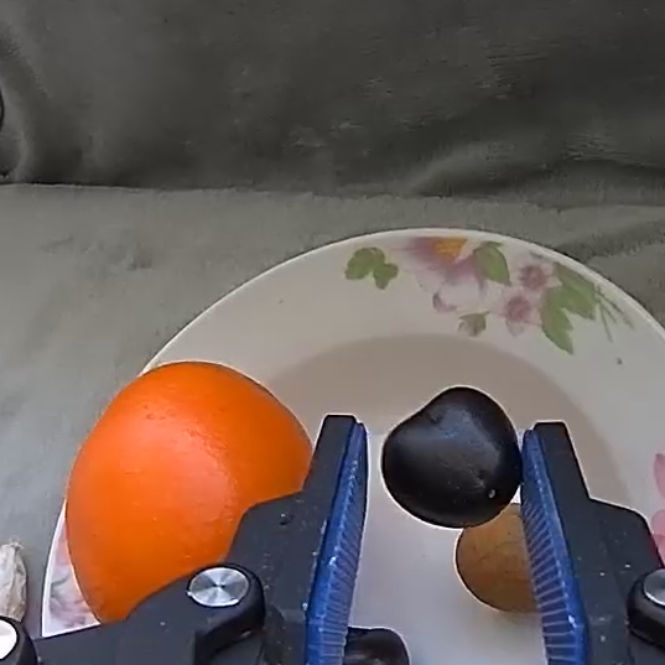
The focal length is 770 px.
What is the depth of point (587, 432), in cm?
16.9
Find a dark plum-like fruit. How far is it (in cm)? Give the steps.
Pixel: (451, 478)
Edges: (400, 506), (511, 422)
Apparent size = √((511 - 400)² + (506 - 422)²) = 139 px
Physical size ≈ 2.2 cm
Depth = focal length · physical size / apparent size = 770 · 2.2 / 139 = 12.2 cm
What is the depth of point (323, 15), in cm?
23.9
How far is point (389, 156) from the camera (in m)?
0.288
